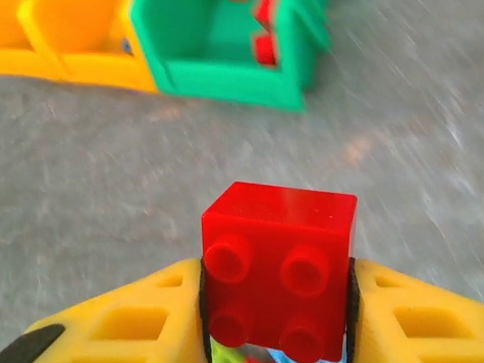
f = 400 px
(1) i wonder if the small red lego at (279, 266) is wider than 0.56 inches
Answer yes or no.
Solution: yes
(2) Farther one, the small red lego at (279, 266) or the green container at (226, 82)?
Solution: The green container is more distant.
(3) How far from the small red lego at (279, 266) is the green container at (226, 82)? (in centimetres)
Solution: Close to 20.2 centimetres.
